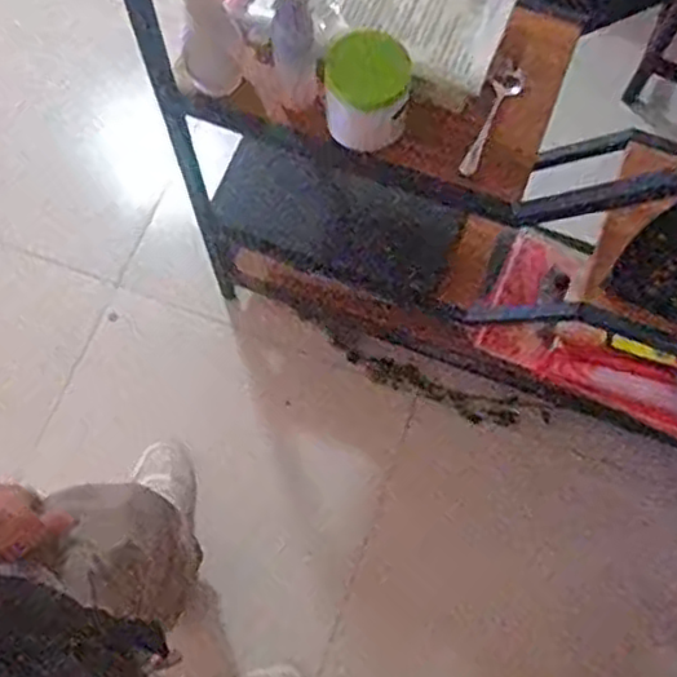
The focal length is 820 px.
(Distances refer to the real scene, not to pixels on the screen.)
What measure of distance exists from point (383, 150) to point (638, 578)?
2.808 feet

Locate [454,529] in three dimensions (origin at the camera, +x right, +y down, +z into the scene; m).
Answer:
(0.198, 0.327, 1.415)

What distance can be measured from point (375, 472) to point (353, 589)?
7.95 inches

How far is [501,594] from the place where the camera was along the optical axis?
138.7cm

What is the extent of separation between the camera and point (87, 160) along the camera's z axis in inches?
64.30

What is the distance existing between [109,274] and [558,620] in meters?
1.014

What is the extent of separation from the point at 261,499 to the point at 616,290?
763 mm

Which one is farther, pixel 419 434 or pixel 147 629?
pixel 419 434

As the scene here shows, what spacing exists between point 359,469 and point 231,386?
0.299m

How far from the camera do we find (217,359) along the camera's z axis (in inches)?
62.39

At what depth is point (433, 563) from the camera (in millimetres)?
1412

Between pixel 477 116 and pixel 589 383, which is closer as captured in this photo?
pixel 477 116

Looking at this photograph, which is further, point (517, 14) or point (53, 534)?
point (517, 14)

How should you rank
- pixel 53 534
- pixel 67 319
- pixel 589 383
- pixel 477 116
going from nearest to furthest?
pixel 53 534, pixel 477 116, pixel 589 383, pixel 67 319

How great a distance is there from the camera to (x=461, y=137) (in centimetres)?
94.3

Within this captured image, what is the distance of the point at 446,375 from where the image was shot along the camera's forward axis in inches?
55.63

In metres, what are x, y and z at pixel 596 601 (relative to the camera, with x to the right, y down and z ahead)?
(0.431, 0.439, 1.377)

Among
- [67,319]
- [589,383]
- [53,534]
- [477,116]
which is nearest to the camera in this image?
[53,534]

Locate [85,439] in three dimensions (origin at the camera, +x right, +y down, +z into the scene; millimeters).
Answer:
(-454, 183, 1489)

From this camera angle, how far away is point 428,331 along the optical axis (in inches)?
54.55

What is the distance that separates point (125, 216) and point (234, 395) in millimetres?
413

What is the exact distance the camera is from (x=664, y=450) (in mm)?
1366

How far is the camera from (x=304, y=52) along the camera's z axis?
88.6 cm
